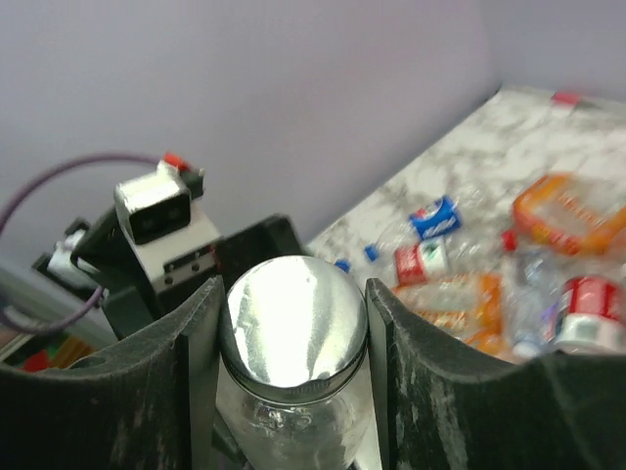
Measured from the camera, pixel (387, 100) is 0.817 meters away.
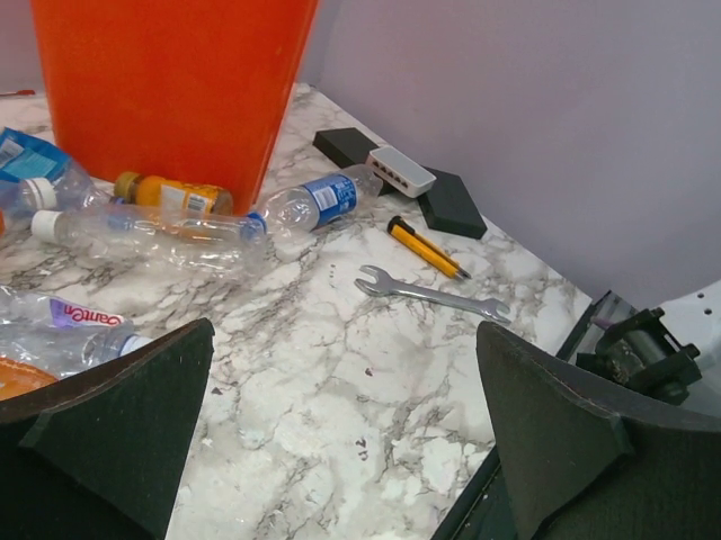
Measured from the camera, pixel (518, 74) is 0.720 meters away.
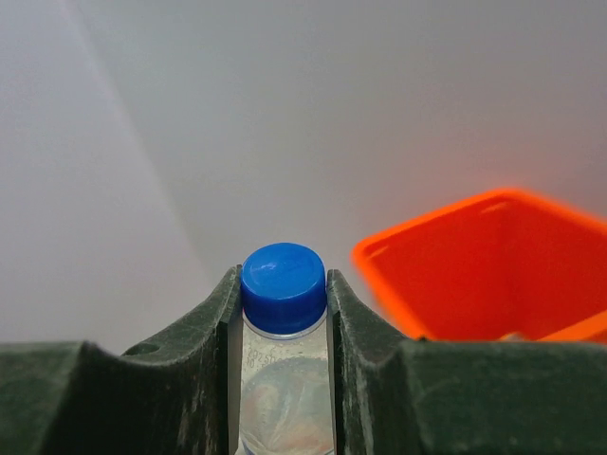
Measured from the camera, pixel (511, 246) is 0.597 meters away.
